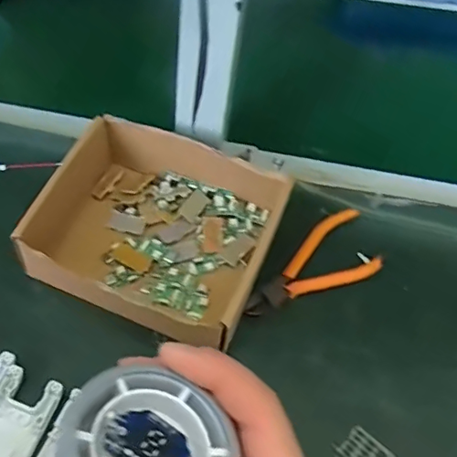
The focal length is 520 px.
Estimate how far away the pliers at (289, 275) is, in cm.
40.0
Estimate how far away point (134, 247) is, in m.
0.37
